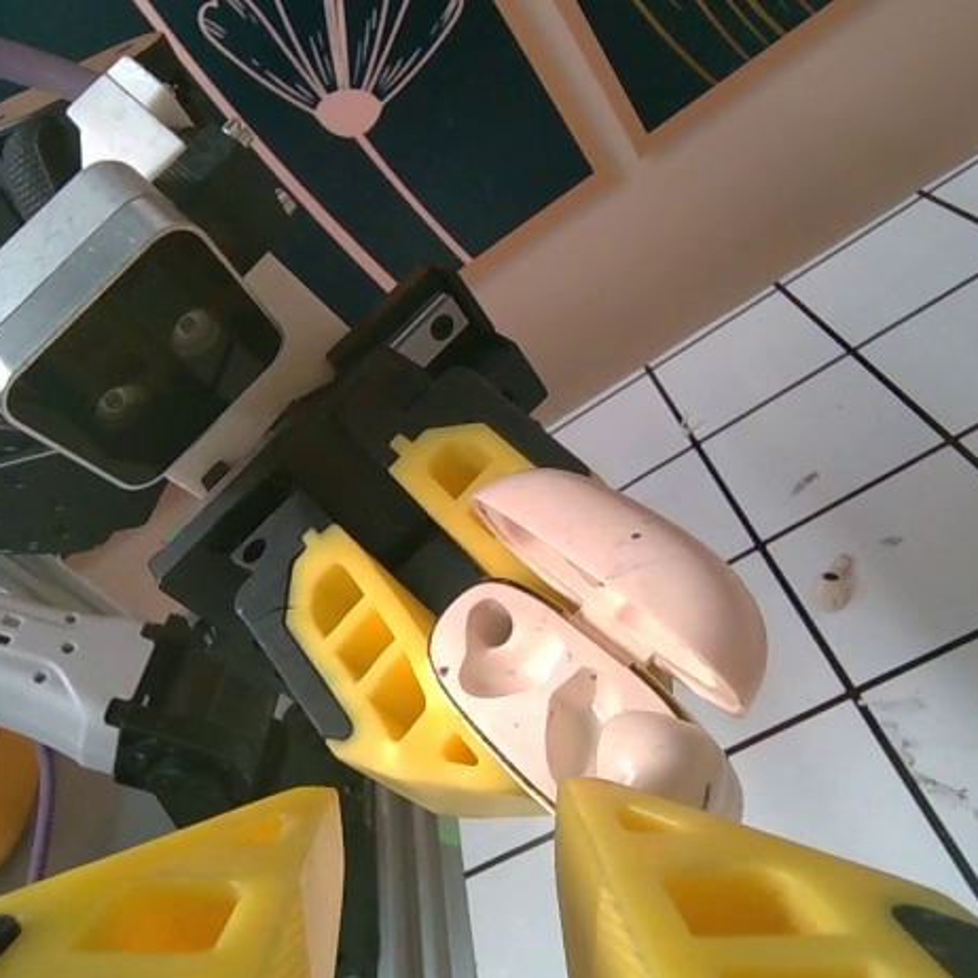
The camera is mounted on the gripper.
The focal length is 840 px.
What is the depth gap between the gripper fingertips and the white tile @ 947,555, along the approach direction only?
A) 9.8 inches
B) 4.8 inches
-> A)
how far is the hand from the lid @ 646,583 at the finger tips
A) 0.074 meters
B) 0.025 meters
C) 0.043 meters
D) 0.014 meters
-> C)
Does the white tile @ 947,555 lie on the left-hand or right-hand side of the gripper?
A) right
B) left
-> A)
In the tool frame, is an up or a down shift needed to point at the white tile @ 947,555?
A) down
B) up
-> A)
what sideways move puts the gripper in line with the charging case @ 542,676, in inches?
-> 0.6 inches right.
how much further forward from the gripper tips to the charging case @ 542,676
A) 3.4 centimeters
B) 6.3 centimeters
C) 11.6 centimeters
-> A)
